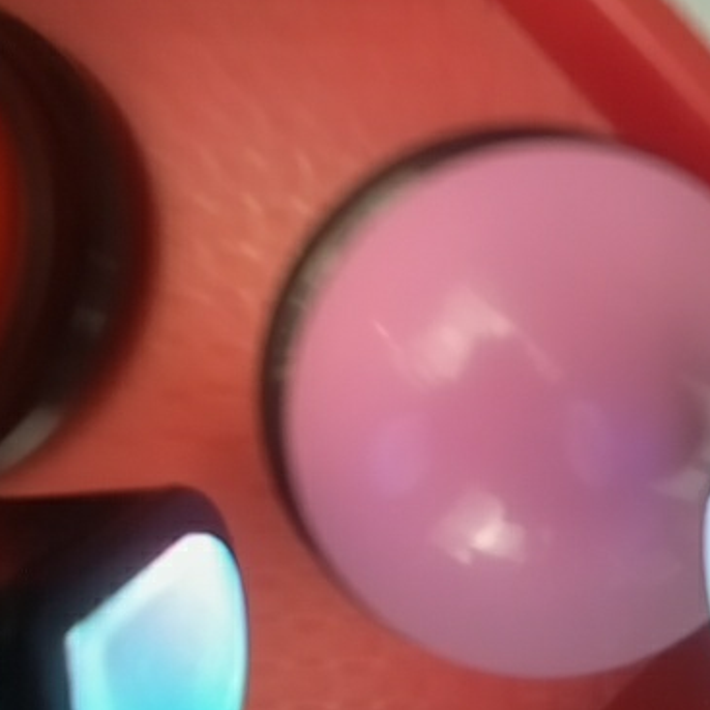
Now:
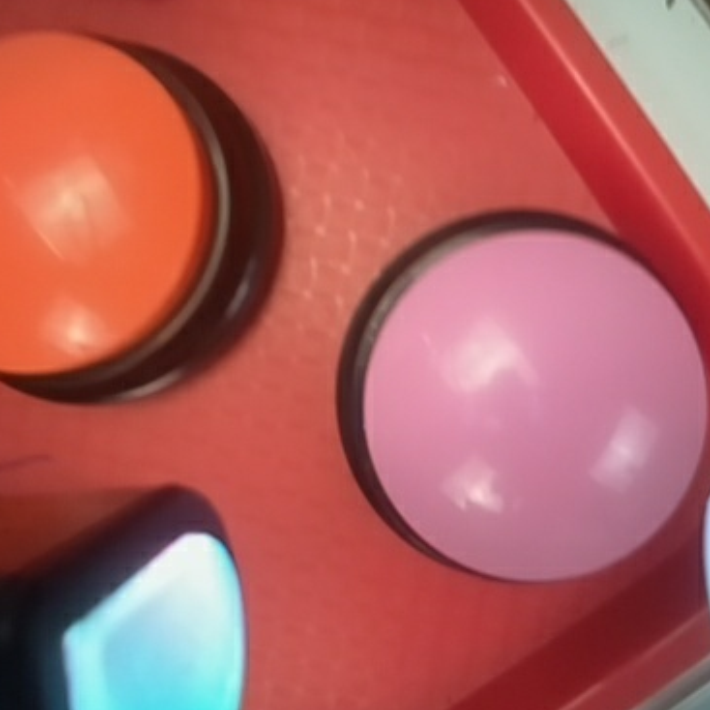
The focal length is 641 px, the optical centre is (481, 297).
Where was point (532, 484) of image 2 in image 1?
[573, 528]
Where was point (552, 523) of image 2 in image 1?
[611, 579]
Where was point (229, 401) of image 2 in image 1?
[121, 463]
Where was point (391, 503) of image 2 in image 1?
[363, 594]
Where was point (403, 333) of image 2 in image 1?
[334, 331]
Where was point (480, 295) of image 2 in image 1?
[446, 251]
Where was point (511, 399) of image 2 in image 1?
[520, 405]
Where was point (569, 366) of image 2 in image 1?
[601, 339]
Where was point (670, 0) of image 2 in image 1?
out of view
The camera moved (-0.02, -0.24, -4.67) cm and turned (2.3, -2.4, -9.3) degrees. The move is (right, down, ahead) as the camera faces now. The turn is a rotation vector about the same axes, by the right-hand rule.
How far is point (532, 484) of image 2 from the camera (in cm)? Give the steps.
Match in image 1: (573, 528)
Lens distortion: small
Corrected for the turn = (573, 528) rotated by (-2.3, 2.4, 9.3) degrees = (561, 573)
Shift in y = 573 − 484 = 89 px
Pixels from centre = 573 − 297 = 276 px
Depth = (focal length × move down − pixels from centre × move ahead) / shift = (641 × (-0.24) − 276 × (-4.67)) / 89 = (-153.84 − (-1288.92)) / 89 = 1135.08 / 89 = 12.8 cm
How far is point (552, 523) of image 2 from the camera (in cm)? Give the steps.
Match in image 1: (611, 579)
Lens distortion: small
Corrected for the turn = (611, 579) rotated by (-2.3, 2.4, 9.3) degrees = (591, 633)
Shift in y = 633 − 523 = 110 px
Pixels from centre = 633 − 297 = 336 px
Depth = (focal length × move down − pixels from centre × move ahead) / shift = (641 × (-0.24) − 336 × (-4.67)) / 110 = (-153.84 − (-1569.12)) / 110 = 1415.28 / 110 = 12.9 cm
